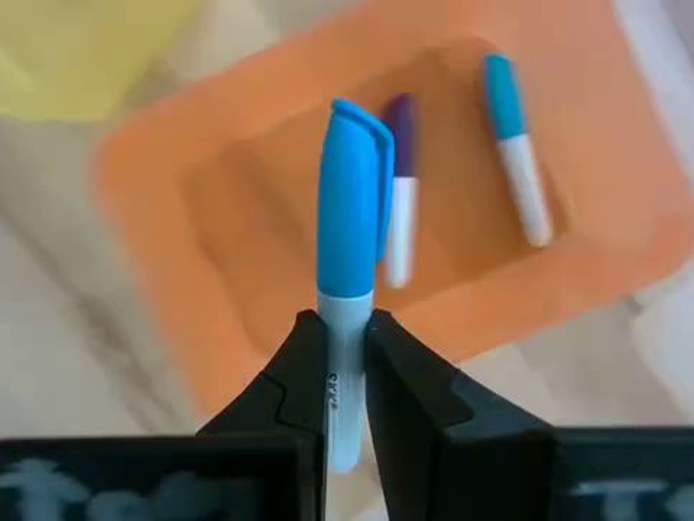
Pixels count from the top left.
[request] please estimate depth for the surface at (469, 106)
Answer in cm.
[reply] 22.3
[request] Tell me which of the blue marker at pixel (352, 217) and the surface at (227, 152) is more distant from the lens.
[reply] surface at (227, 152)
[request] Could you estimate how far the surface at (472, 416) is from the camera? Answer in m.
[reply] 0.063
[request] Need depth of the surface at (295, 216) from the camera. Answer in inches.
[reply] 8.9
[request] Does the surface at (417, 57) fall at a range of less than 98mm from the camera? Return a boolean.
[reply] false
